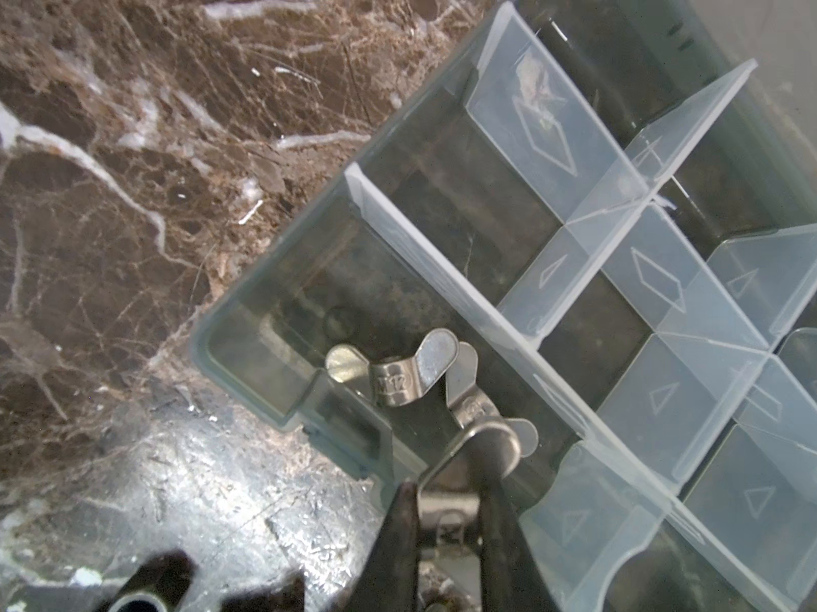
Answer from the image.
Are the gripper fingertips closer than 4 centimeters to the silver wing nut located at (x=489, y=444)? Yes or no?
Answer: yes
